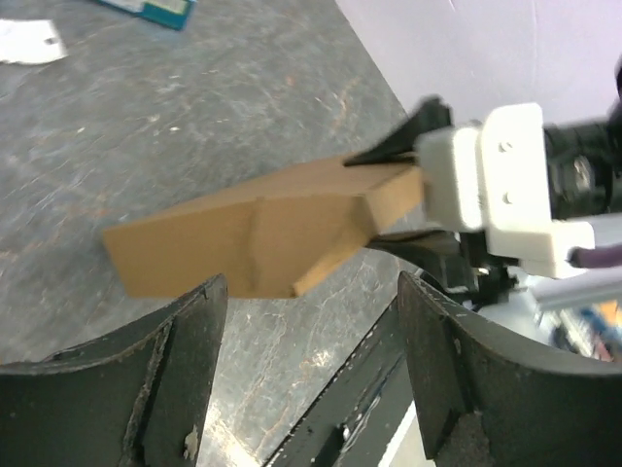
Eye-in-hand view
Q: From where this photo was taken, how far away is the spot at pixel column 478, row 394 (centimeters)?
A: 7.4 cm
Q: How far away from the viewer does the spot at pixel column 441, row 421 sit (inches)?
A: 3.8 in
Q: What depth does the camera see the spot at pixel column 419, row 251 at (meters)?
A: 0.248 m
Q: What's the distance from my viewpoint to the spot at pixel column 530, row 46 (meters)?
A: 0.643 m
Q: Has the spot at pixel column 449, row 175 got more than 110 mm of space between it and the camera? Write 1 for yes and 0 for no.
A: 1
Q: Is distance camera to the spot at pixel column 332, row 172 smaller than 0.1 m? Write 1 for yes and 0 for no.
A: 0
